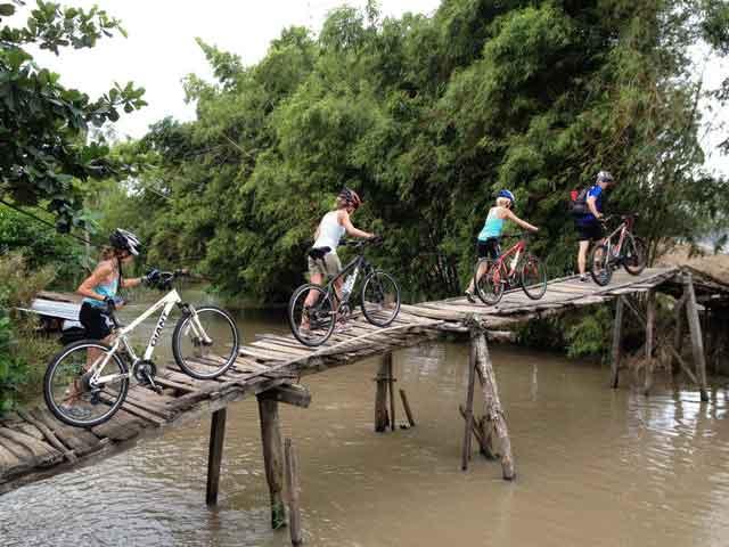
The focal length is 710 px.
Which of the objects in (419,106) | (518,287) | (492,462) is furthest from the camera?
(419,106)

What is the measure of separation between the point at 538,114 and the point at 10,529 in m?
11.9

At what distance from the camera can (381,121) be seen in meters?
16.9

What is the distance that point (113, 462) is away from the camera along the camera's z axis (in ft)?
28.9

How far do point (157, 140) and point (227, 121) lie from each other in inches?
150

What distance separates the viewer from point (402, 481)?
26.3 ft

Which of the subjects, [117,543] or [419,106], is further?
[419,106]

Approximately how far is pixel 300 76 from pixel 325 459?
1754cm

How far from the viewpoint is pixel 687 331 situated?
570 inches

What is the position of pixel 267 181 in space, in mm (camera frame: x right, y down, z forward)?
(-2931, -2760, 21250)

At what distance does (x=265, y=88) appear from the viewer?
24375 millimetres

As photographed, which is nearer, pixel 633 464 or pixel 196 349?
pixel 196 349

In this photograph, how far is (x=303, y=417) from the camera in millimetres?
10883

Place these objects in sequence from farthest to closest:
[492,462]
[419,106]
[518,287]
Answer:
1. [419,106]
2. [518,287]
3. [492,462]

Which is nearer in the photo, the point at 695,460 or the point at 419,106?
the point at 695,460

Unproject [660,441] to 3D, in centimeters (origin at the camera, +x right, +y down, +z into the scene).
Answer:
(402, 228, 959)

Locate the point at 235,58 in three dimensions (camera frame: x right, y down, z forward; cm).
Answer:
(-488, -810, 2662)

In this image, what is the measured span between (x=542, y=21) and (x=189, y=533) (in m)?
11.1

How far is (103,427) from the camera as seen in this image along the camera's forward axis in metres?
5.59

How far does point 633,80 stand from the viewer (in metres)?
12.9

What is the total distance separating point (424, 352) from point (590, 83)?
7451 millimetres

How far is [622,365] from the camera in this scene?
572 inches

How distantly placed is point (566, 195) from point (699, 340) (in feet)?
12.0
